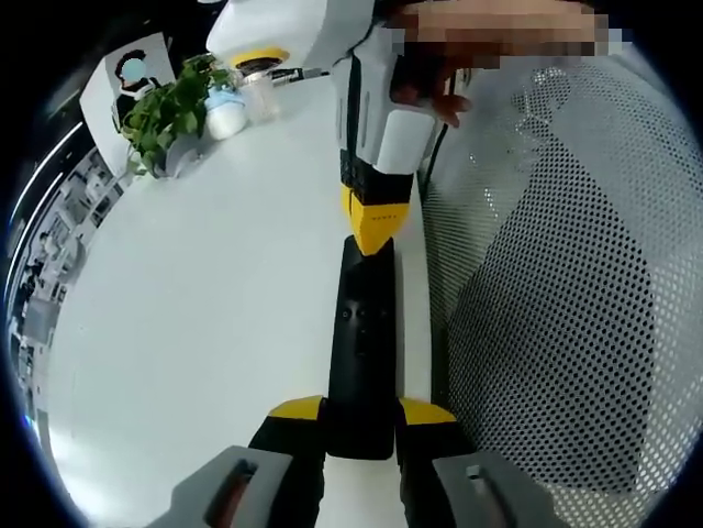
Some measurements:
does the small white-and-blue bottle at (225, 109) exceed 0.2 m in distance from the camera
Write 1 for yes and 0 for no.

1

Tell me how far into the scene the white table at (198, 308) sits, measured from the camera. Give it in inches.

6.9 in

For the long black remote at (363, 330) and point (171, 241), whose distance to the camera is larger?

point (171, 241)

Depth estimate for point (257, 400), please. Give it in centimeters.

13.1 cm

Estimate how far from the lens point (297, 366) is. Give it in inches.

5.6 in

